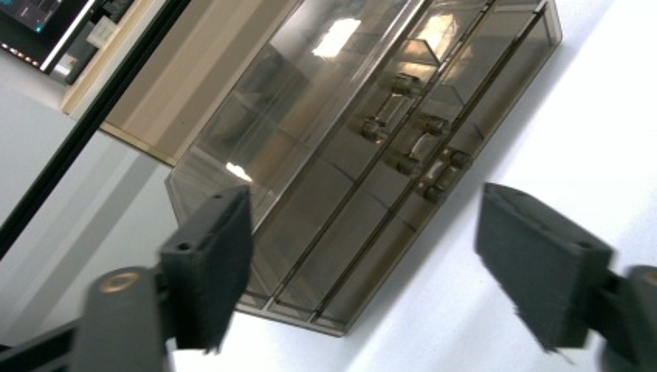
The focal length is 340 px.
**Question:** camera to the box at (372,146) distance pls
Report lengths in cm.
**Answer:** 16.6 centimetres

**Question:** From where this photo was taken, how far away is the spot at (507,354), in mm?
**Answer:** 157 millimetres

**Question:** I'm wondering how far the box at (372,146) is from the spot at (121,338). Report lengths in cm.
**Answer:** 13.4 centimetres

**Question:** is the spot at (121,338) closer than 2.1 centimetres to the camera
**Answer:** No

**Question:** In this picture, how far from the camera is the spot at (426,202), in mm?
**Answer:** 206 millimetres

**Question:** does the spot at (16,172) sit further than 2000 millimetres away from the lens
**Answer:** No

